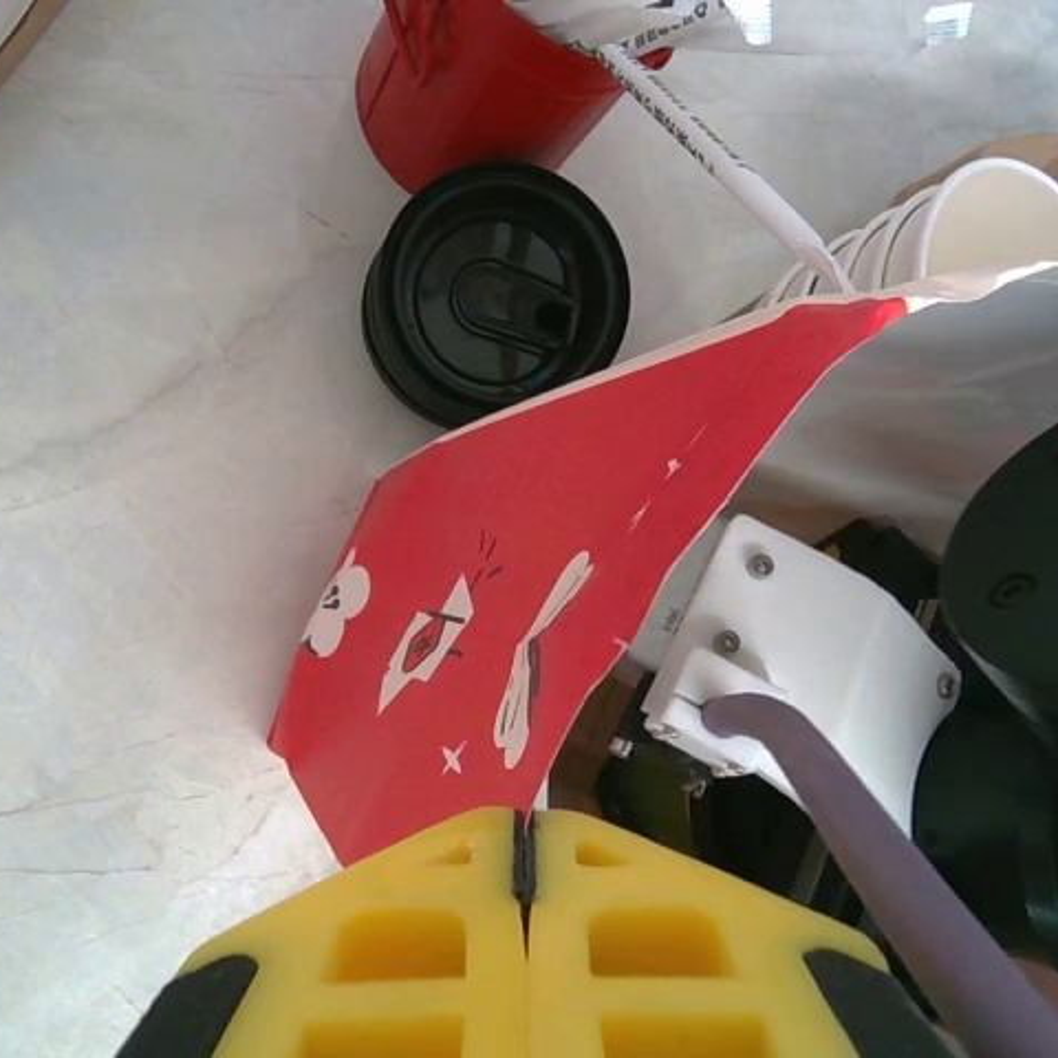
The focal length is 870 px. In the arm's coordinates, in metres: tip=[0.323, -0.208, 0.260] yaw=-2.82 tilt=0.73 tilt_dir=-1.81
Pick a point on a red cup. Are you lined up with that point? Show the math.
Red cup: pixel (459, 82)
Where the gripper would land if lowered straight down: (234, 719)
Offset right in the image ≈ 0.053 m
Offset up in the image ≈ 0.208 m
Image right, in the arm's axes = (cos(yaw), sin(yaw)) = (cos(-2.82), sin(-2.82)) = (-0.949, -0.316)
Image up, in the arm's axes = (-sin(yaw), cos(yaw)) = (0.316, -0.949)
Move = offset right * image right + offset up * image up = 0.053 * (-0.949, -0.316) + 0.208 * (0.316, -0.949) = (0.015, -0.214) m
Target = tip + move = (0.323, -0.208) + (0.015, -0.214) = (0.338, -0.422) m
Length of the move = sqrt(0.015^2 + (-0.214)^2) = 0.215 m
Lined up (within 0.02 m)? 0.215 >= 0.02, so no
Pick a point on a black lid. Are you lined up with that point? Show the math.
Black lid: pixel (494, 307)
Where the gripper would land if lowered straight down: (234, 719)
Offset right in the image ≈ 0.081 m
Offset up in the image ≈ 0.148 m
Image right, in the arm's axes = (cos(yaw), sin(yaw)) = (cos(-2.82), sin(-2.82)) = (-0.949, -0.316)
Image up, in the arm's axes = (-sin(yaw), cos(yaw)) = (0.316, -0.949)
Move = offset right * image right + offset up * image up = 0.081 * (-0.949, -0.316) + 0.148 * (0.316, -0.949) = (-0.030, -0.166) m
Target = tip + move = (0.323, -0.208) + (-0.030, -0.166) = (0.293, -0.374) m
Length of the move = sqrt((-0.030)^2 + (-0.166)^2) = 0.169 m
Lined up (within 0.02 m)? 0.169 >= 0.02, so no
